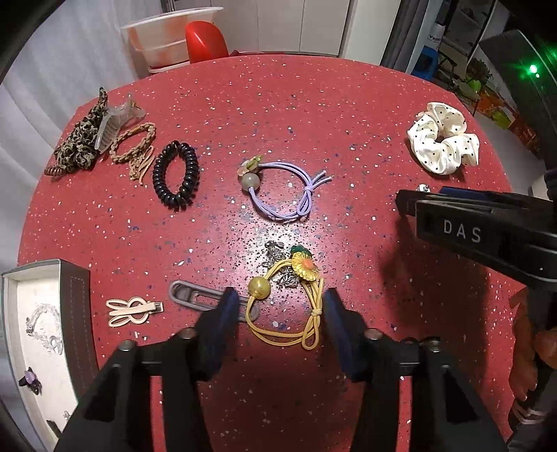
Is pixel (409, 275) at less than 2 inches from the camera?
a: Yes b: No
b
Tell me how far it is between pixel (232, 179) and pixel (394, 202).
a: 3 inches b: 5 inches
b
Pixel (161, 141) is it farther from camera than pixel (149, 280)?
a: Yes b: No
a
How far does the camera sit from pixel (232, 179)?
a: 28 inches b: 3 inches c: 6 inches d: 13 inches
c
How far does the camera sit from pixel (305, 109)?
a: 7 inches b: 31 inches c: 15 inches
a
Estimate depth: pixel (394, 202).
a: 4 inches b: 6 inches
b
